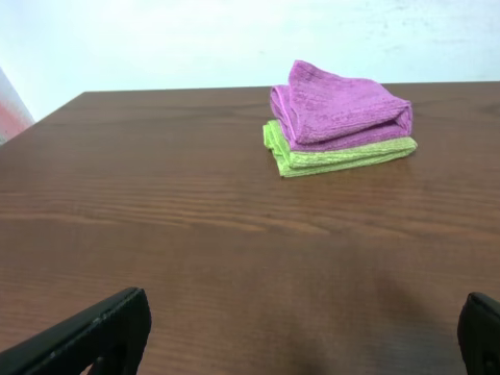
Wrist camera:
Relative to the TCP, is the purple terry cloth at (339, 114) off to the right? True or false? true
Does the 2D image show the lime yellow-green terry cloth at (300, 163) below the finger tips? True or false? False.
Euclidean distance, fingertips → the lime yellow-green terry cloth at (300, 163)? The fingertips are 28.2cm from the lime yellow-green terry cloth at (300, 163).
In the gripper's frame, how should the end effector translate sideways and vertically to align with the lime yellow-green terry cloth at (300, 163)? In the gripper frame, pointing the fingers straight at the lime yellow-green terry cloth at (300, 163) calls for a shift of 0.1cm left and 6.6cm down.
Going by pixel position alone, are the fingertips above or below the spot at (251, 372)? In the image, the fingertips are above the spot at (251, 372).
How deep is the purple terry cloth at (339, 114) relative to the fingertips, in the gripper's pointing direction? 29.5cm in the pointing direction.
